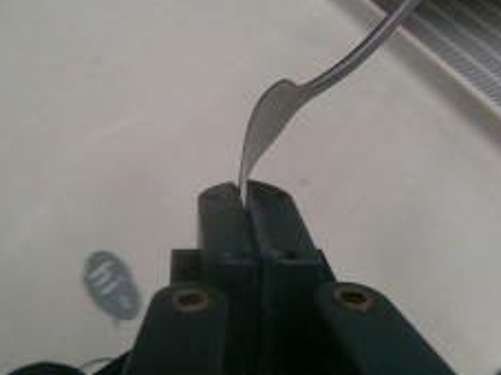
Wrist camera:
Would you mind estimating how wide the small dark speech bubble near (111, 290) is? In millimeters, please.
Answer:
It's about 18 mm across.
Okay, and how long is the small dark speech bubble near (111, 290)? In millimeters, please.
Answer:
It's 30 mm long.
